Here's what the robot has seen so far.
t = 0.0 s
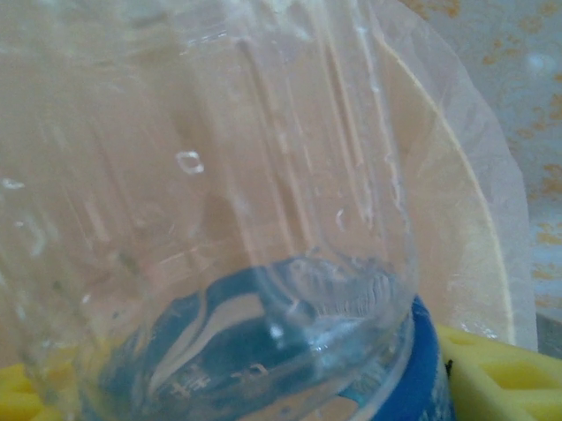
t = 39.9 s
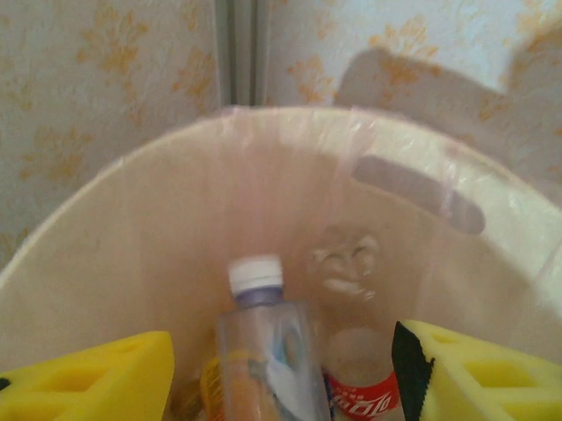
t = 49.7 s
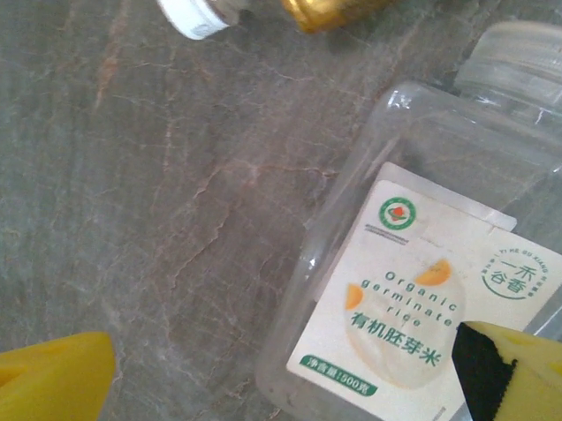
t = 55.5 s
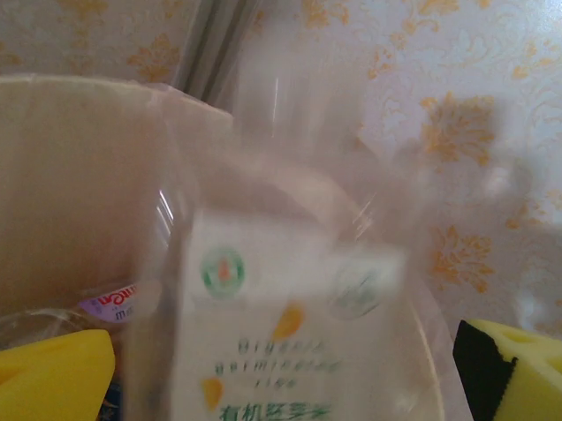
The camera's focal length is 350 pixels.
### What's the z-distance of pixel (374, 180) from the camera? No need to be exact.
It's roughly 28 cm from the lens.

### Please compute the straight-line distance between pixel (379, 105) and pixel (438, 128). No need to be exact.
I'd say 5 cm.

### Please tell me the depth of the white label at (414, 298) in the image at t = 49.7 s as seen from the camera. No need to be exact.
12 cm, roughly.

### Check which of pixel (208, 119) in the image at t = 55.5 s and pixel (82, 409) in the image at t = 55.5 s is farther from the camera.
Probably pixel (208, 119) in the image at t = 55.5 s.

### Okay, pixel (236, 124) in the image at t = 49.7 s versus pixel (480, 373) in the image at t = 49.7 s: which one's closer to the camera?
It looks like pixel (480, 373) in the image at t = 49.7 s is nearer.

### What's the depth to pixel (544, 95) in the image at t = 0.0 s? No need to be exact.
I'd estimate 25 cm.

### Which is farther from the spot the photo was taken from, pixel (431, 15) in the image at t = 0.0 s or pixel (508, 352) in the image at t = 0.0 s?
Pixel (431, 15) in the image at t = 0.0 s, it's more distant.

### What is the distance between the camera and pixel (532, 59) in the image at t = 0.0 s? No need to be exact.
That's 23 cm.

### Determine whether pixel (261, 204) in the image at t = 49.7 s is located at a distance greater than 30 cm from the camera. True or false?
false

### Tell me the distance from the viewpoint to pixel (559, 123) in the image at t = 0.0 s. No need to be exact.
It's 26 cm away.

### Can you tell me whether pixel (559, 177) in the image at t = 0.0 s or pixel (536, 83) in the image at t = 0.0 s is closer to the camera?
That's pixel (536, 83) in the image at t = 0.0 s.

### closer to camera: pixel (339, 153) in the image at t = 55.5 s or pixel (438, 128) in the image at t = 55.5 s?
Closer: pixel (438, 128) in the image at t = 55.5 s

